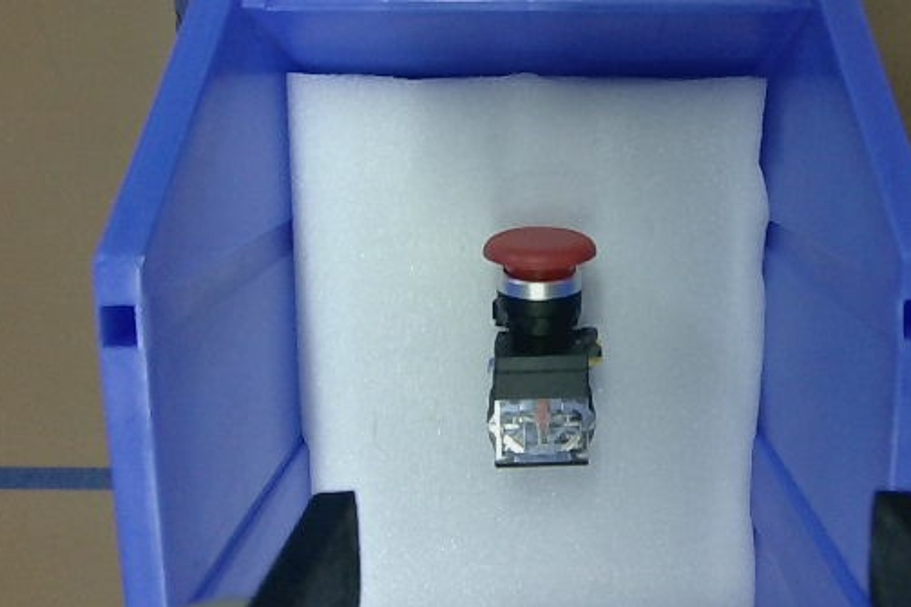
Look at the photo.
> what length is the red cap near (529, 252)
3.6cm
